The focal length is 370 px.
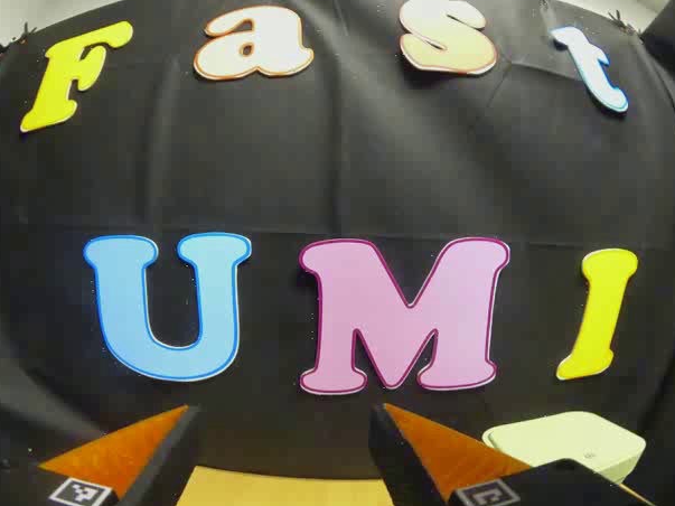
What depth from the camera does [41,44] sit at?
55.4cm

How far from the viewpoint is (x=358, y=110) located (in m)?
0.559

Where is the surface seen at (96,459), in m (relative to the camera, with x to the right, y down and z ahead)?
(-0.068, 0.072, 0.072)

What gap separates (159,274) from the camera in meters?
0.560

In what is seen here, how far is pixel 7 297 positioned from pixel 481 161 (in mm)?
1012

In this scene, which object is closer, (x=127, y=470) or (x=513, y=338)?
(x=127, y=470)

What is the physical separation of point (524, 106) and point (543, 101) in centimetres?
6.1

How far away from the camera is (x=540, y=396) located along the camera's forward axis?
56.0cm

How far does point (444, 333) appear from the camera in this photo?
0.561 metres

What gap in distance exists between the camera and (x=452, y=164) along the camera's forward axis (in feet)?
1.841

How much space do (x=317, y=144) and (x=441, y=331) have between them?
0.401 meters

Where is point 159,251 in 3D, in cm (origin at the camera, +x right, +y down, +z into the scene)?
(-30.2, -0.3, 55.8)

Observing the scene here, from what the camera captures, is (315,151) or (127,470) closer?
(127,470)

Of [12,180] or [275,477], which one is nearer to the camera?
[12,180]

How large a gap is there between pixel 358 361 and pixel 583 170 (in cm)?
60.1

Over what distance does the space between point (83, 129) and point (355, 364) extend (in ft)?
2.410

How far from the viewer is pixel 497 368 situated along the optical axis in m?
0.566

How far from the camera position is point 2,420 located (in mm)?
487

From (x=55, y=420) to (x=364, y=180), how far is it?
90.2 cm

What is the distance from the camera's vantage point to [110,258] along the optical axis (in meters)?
0.550

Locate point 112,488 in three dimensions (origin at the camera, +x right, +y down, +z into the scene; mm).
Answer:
(-53, 69, 58)
